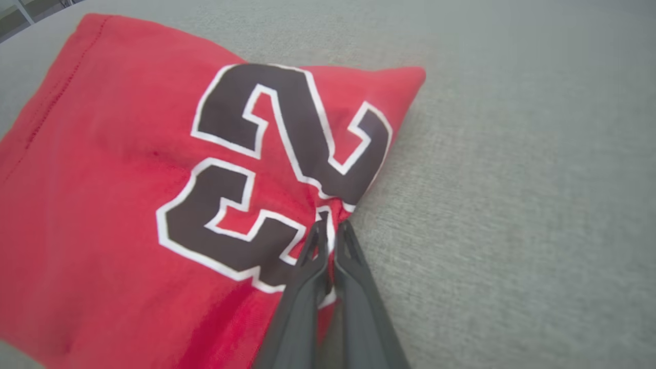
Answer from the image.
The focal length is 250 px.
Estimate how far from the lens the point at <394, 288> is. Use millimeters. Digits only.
88
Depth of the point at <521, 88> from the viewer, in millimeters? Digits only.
132
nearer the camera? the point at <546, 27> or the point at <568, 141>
point at <568, 141>
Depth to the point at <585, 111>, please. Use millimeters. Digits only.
118
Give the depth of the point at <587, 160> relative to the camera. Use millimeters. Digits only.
104
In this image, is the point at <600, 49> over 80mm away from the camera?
yes
